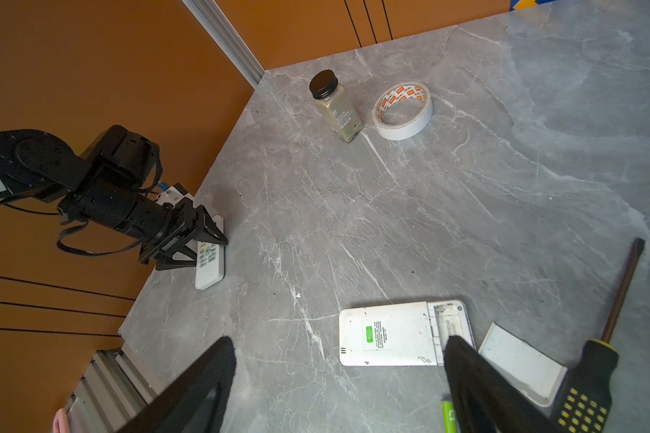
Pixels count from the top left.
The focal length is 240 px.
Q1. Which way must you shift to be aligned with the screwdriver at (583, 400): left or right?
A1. Right!

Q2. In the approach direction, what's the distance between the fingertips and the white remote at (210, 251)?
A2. About 310 millimeters along the axis.

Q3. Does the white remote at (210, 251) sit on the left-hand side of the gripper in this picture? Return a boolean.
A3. true

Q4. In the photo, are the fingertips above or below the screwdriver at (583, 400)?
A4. In the photo, the fingertips are above the screwdriver at (583, 400).

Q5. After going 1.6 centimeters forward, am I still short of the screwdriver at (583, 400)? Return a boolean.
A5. true

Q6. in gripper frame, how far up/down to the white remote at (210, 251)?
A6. It's 180 millimeters down in the gripper's frame.

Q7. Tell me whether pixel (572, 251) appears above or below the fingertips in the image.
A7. In the image, pixel (572, 251) is above the fingertips.

